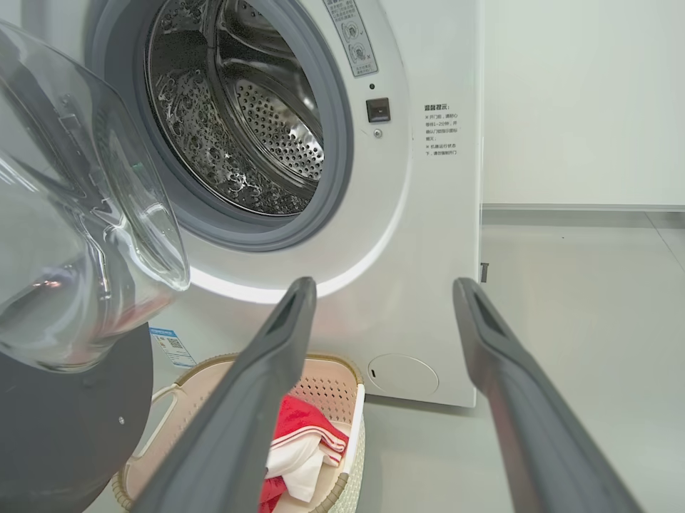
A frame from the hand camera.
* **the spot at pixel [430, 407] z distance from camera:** 21 inches.
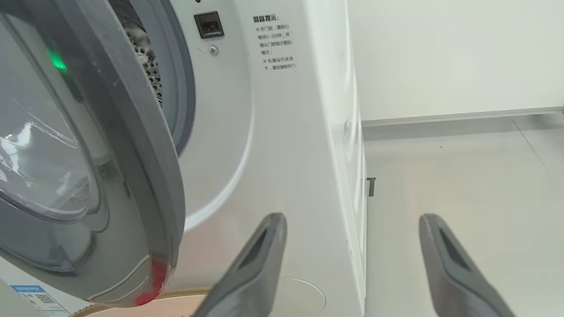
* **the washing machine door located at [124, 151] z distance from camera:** 8 inches.
